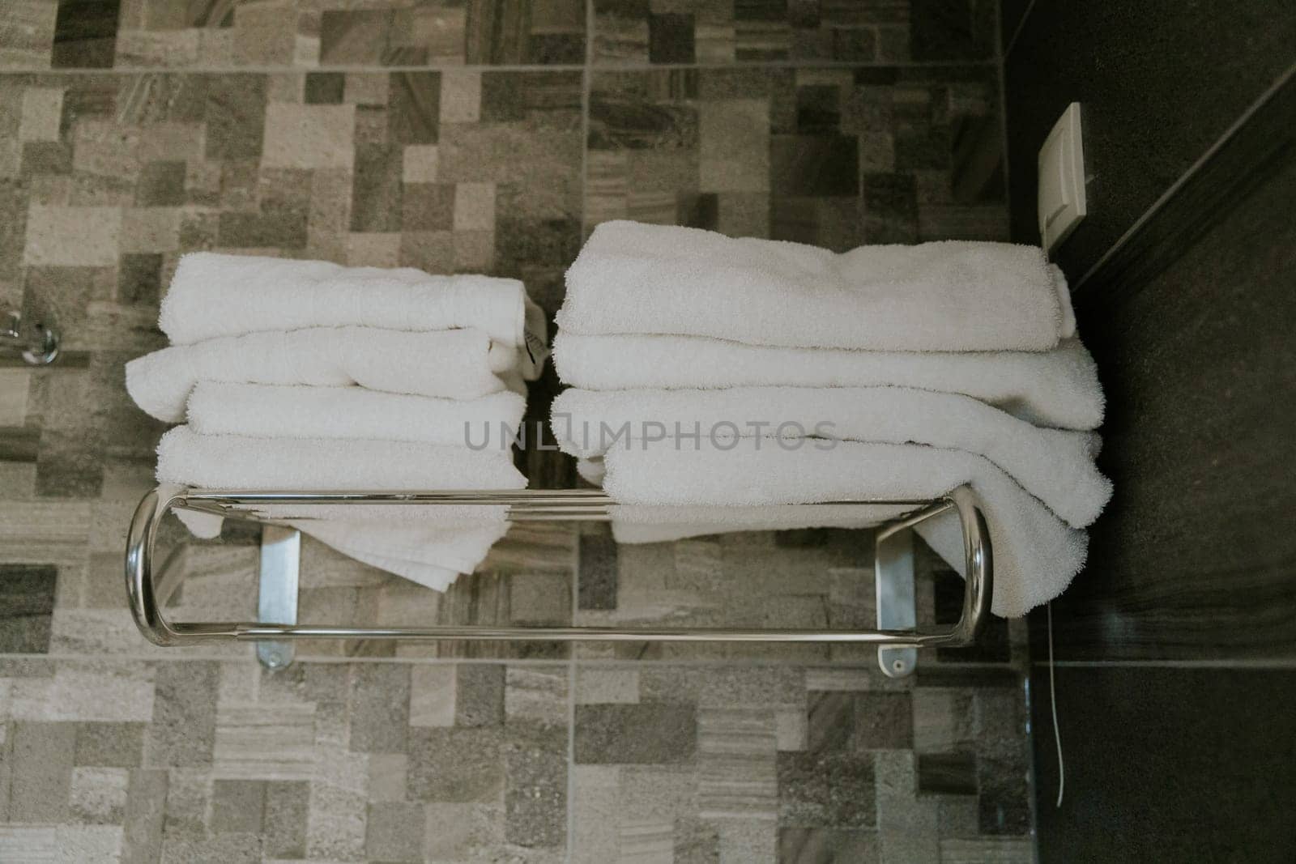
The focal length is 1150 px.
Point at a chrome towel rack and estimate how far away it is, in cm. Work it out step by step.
Location: (522, 511)
Endpoints: (126, 563), (988, 589)
Size in pixels = sqrt((988 - 126)**2 + (589 - 563)**2) = 862 px
True size ~ 52.1 cm
Depth = focal length * true size / size in pixels = 1150 * 52.1 / 862 = 69.5 cm
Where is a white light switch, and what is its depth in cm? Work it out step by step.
Location: (1062, 179)
Endpoints: (1051, 250), (1072, 103)
Size in pixels = sqrt((1072 - 1051)**2 + (250 - 103)**2) = 148 px
True size ~ 9.5 cm
Depth = focal length * true size / size in pixels = 1150 * 9.5 / 148 = 73.8 cm
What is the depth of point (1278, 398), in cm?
55.1
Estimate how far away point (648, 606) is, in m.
0.824
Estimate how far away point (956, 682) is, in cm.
81.7
